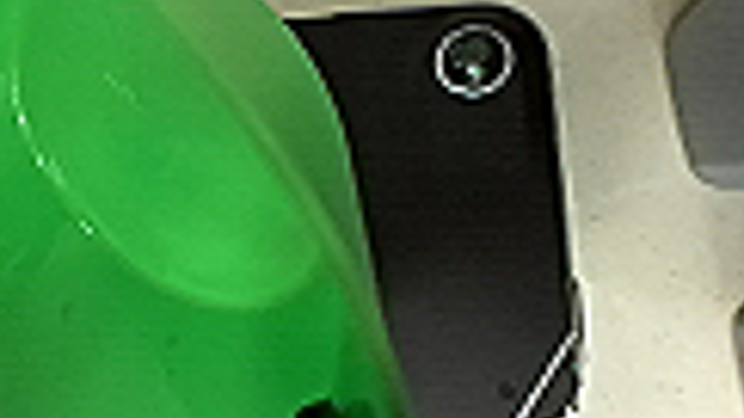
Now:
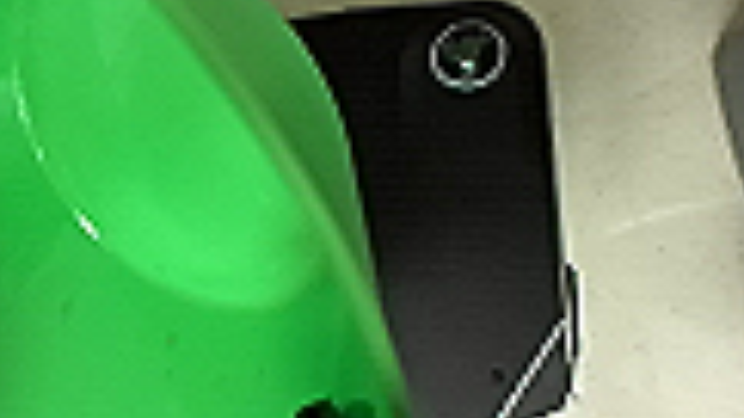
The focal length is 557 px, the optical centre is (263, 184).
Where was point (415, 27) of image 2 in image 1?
[420, 33]
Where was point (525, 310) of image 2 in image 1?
[533, 317]
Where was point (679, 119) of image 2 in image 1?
[661, 118]
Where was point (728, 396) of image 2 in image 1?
[704, 385]
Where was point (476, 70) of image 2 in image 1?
[482, 77]
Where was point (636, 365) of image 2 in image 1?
[618, 357]
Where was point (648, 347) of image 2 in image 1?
[630, 339]
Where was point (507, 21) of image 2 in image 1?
[513, 27]
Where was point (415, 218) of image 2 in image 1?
[422, 227]
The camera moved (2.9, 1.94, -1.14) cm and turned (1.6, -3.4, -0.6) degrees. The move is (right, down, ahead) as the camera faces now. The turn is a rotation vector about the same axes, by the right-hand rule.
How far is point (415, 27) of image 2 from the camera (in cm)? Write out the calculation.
Same point in image 1: (420, 33)
Lens distortion: small
Corrected for the turn = (420, 33) rotated by (-1.6, 3.4, 0.6) degrees = (457, 49)
Disparity in x = 457 - 415 = 42 px
Pixels from centre = 457 - 263 = 194 px
Depth = (focal length * move right - pixels from centre * move ahead) / disparity = (557 * 2.9 - 194 * (-1.14)) / 42 = (1615.3 - (-221.16)) / 42 = 1836.46 / 42 = 43.7 cm
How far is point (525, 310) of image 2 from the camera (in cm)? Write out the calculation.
Same point in image 1: (533, 317)
Lens distortion: small
Corrected for the turn = (533, 317) rotated by (-1.6, 3.4, 0.6) degrees = (576, 341)
Disparity in x = 576 - 525 = 51 px
Pixels from centre = 576 - 263 = 313 px
Depth = (focal length * move right - pixels from centre * move ahead) / disparity = (557 * 2.9 - 313 * (-1.14)) / 51 = (1615.3 - (-356.82)) / 51 = 1972.12 / 51 = 38.7 cm
